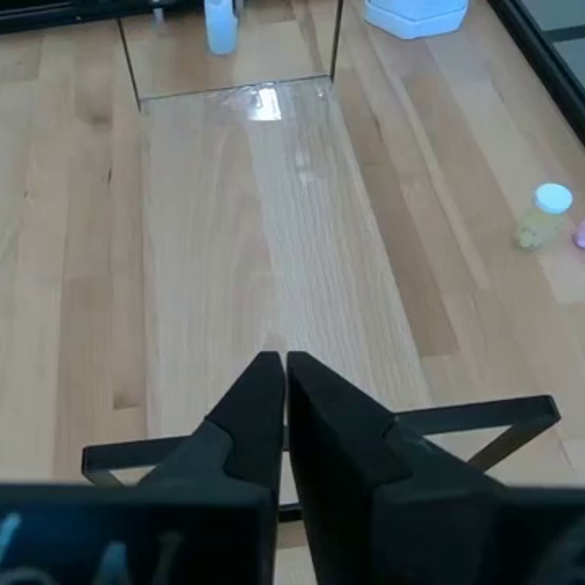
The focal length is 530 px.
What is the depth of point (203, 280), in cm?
42.4
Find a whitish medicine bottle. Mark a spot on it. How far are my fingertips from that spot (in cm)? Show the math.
Where the fingertips would meet: at (282, 377), depth ≈ 10.9 cm
Whitish medicine bottle: at (540, 225), depth ≈ 44.3 cm
Forward = object depth - fingertip depth = 44.3 - 10.9 = 33.4 cm
Right of the fingertips ≈ 25.2 cm
Down from the fingertips ≈ -7.1 cm
Straight-line distance = sqrt(forward^2 + right^2 + down^2) = sqrt(33.4^2 + 25.2^2 + (-7.1)^2) = 42.4 cm
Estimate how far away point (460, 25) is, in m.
0.643
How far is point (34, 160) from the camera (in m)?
0.576
